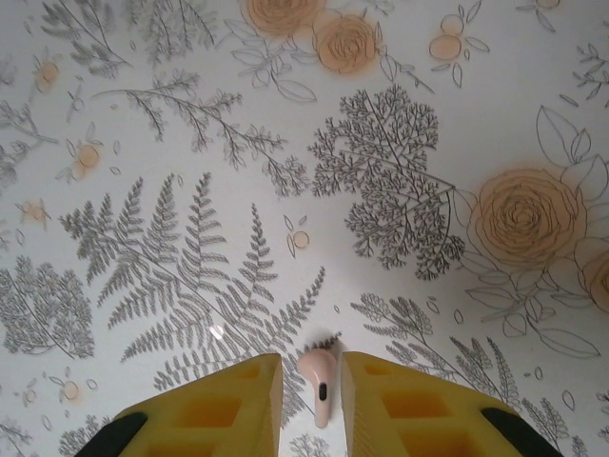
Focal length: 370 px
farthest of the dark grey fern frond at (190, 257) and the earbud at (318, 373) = dark grey fern frond
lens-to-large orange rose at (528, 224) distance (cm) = 14.4
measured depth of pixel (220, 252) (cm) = 17.4
